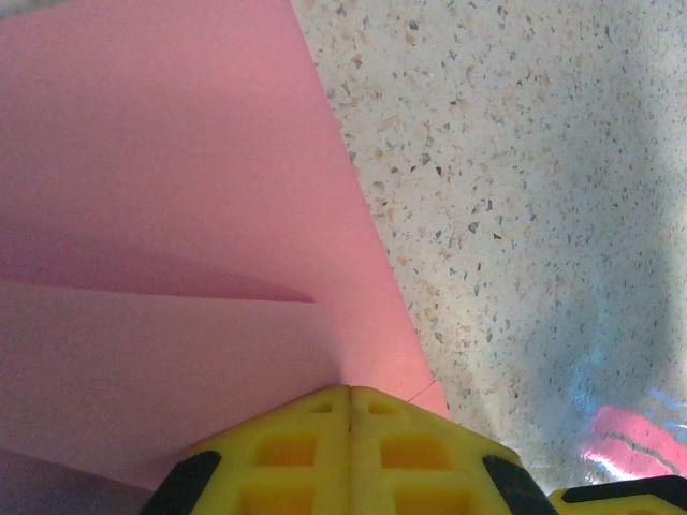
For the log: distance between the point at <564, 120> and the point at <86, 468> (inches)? About 6.5 inches
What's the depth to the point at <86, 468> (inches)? About 2.6 inches
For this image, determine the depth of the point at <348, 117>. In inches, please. About 3.6 inches
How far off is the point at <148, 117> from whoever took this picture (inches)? About 2.7 inches
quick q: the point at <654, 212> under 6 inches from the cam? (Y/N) N
